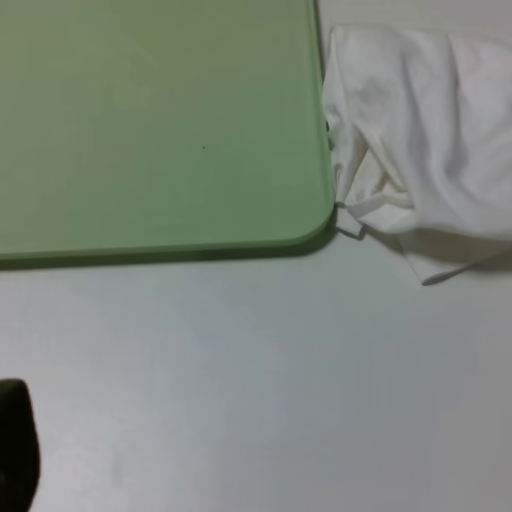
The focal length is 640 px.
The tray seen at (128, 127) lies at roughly 41.2 cm from the camera.
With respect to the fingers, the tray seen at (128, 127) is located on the left.
